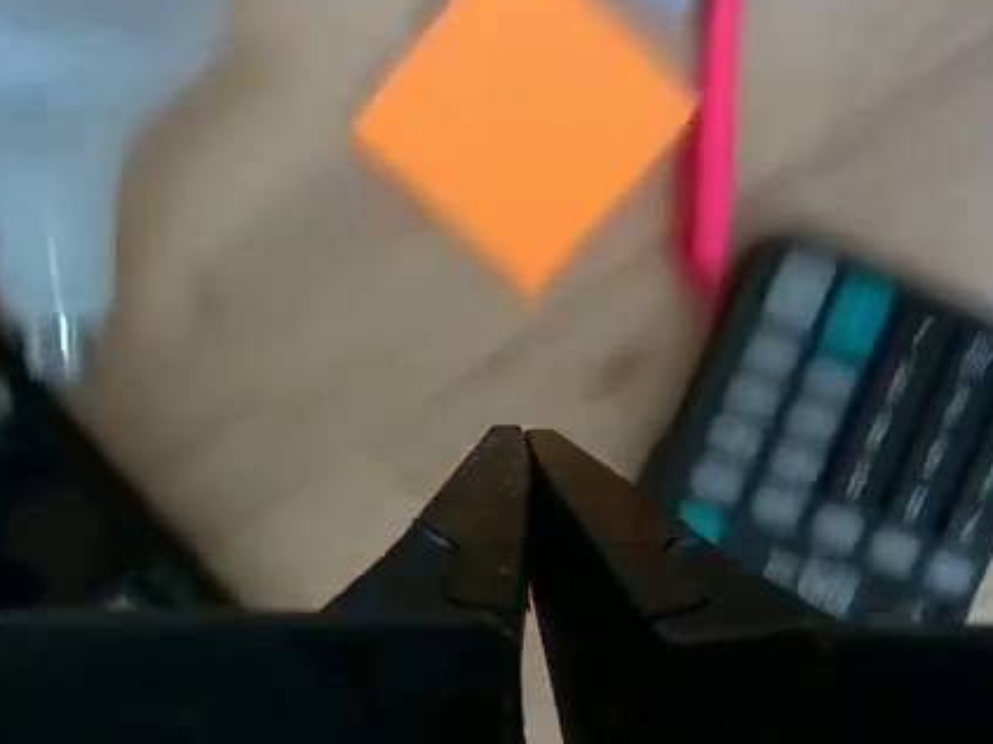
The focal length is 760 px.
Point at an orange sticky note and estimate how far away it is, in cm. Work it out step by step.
Location: (529, 111)
Opposite edges: (434, 217), (617, 9)
Apparent size = √((617 − 434)² + (217 − 9)²) = 277 px
Physical size ≈ 7.9 cm
Depth = focal length × physical size ÷ apparent size = 760 × 7.9 ÷ 277 = 21.7 cm
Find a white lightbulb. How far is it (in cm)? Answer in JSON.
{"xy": [24, 62], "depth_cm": 21.2}
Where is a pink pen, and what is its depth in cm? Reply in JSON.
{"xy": [719, 90], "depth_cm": 22.2}
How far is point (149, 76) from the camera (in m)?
0.215
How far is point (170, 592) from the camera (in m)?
0.240
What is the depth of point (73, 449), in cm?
23.0
